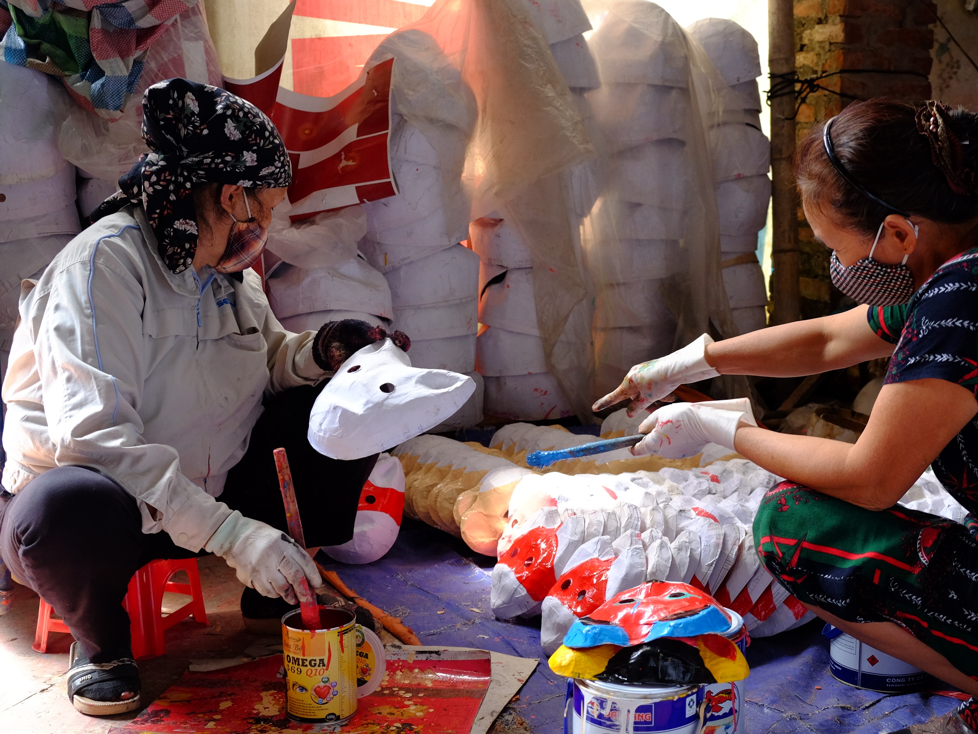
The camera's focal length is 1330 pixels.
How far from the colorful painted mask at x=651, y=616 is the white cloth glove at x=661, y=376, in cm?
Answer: My estimate is 55.5 cm.
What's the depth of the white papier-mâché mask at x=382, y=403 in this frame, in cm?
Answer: That's 177.2 cm.
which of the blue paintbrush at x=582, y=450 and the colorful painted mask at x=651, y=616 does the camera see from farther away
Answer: I'd go with the blue paintbrush.
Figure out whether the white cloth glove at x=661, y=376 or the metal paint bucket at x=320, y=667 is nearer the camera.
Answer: Looks like the metal paint bucket.
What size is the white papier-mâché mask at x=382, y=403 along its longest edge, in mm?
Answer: 226 mm, roughly.
